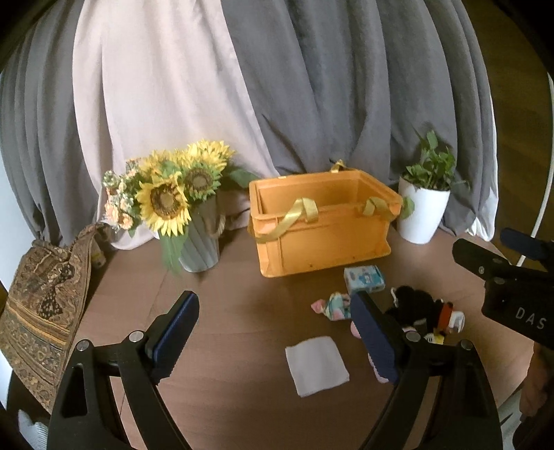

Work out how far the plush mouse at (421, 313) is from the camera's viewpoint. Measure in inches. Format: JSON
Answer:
{"value_in": 10.2}
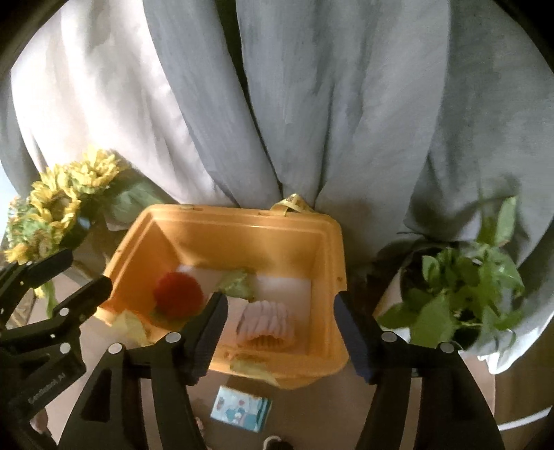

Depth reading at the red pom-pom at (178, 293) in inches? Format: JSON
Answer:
{"value_in": 10.8}
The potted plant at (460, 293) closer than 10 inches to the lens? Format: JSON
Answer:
{"value": true}
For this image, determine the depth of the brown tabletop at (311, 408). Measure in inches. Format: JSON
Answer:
{"value_in": 9.0}
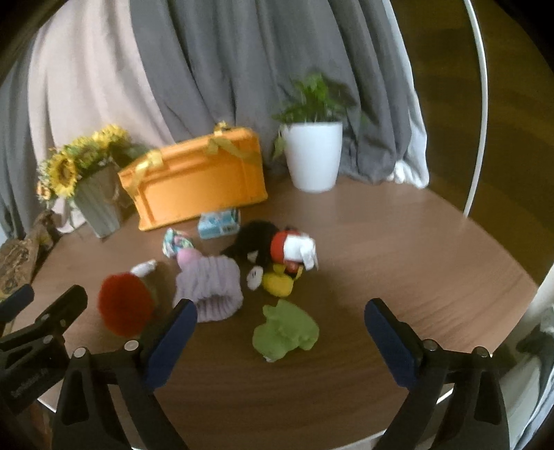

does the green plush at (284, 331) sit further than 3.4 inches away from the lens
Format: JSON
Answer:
{"value": true}
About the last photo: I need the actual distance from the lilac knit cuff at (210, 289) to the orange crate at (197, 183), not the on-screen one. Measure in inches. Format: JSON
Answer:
{"value_in": 10.2}
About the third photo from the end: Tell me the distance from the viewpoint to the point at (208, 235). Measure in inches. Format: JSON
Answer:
{"value_in": 16.2}
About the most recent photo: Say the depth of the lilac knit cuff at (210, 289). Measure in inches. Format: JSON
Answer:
{"value_in": 7.7}
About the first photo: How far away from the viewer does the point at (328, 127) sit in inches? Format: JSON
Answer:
{"value_in": 17.6}
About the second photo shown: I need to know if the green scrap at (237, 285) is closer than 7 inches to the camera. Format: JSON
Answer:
{"value": false}
